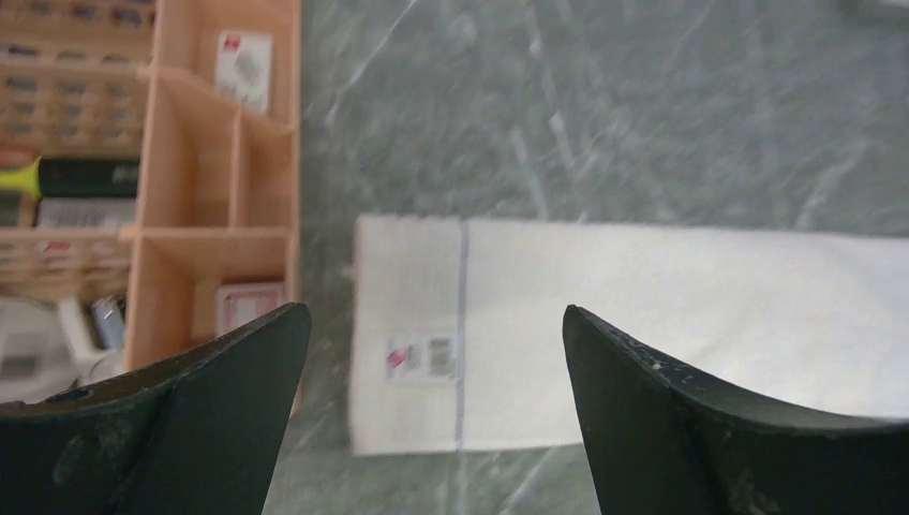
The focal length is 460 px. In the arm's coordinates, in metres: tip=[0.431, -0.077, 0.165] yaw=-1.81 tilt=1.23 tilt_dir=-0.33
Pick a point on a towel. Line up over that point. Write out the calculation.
Towel: at (771, 306)
Going straight down, the gripper lands at: (384, 365)
Gap right in the picture ~ 0.319 m
Gap up in the picture ~ 0.059 m
Picture right, in the arm's axes = (cos(yaw), sin(yaw)) = (cos(-1.81), sin(-1.81)) = (-0.237, -0.972)
Picture up, in the arm's axes = (-sin(yaw), cos(yaw)) = (0.972, -0.237)
Move = gap right * picture right + gap up * picture up = 0.319 * (-0.237, -0.972) + 0.059 * (0.972, -0.237) = (-0.018, -0.324) m
New position = tip + move = (0.431, -0.077) + (-0.018, -0.324) = (0.413, -0.401) m
Length of the move = sqrt((-0.018)**2 + (-0.324)**2) = 0.324 m
Lined up before moving (within 0.02 m)? 0.324 >= 0.02, so no
